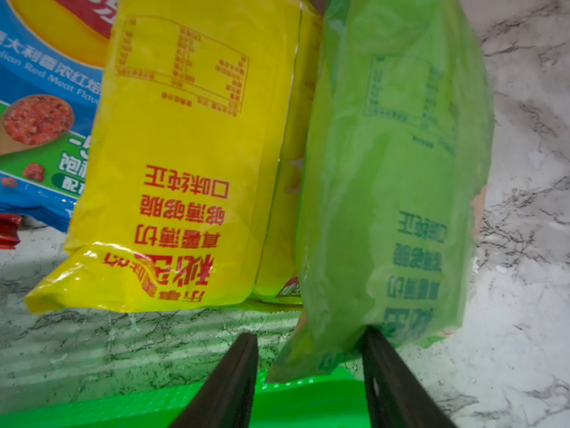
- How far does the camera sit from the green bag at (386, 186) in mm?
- About 86 millimetres from the camera.
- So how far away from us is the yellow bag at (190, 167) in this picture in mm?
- About 105 millimetres from the camera.
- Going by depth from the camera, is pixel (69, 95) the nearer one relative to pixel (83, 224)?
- No
